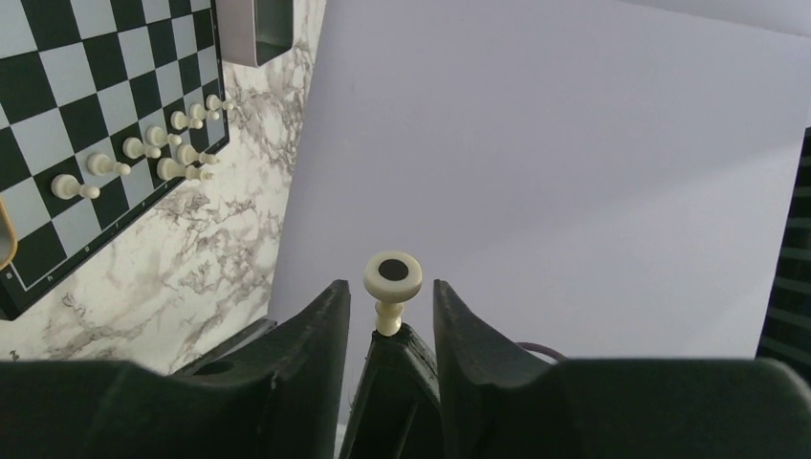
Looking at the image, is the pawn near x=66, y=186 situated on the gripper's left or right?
left

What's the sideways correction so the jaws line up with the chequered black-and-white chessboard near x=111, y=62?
7.7 inches left

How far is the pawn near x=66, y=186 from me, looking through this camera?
10.2 inches

